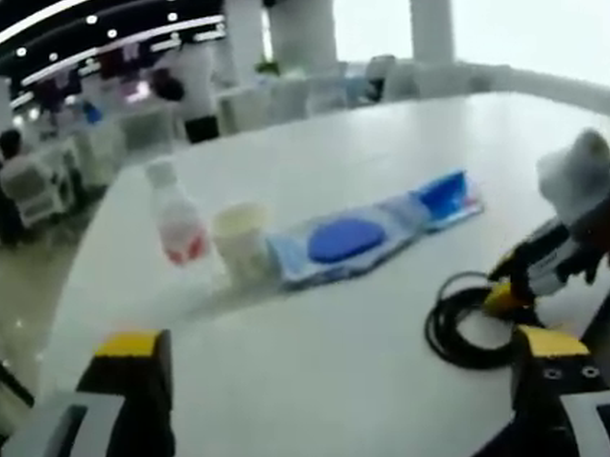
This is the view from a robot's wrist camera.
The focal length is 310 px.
1. What's the extra depth of the point at (x=485, y=74) beyond the point at (x=208, y=247)? I need it in feet.
Approx. 6.0 feet
2. Quick check: how far is the point at (x=485, y=74) from the desk at pixel (x=297, y=401)? I need it in feet.
Approx. 9.7 feet
3. So how much further back is the point at (x=182, y=120) than the desk at pixel (x=297, y=401), then? I need it in feet.
Approx. 7.6 feet
4. the point at (x=397, y=10) further from lens than the point at (x=485, y=265)
Yes
5. For this photo, is the point at (x=221, y=25) or the point at (x=221, y=426) closer to the camera?
The point at (x=221, y=426)
